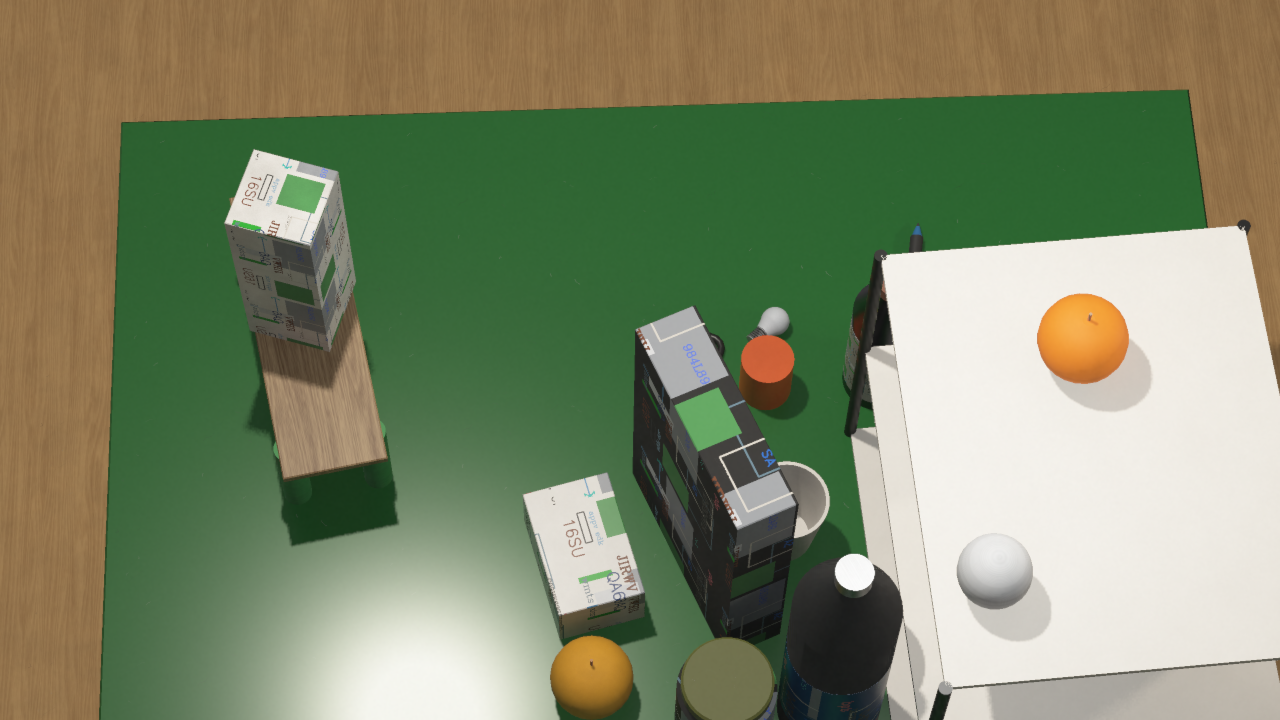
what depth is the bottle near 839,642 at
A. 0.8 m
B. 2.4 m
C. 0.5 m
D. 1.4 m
B. 2.4 m
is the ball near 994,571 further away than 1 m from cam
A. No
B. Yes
B. Yes
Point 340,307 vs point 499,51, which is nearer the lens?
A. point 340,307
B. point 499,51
A. point 340,307
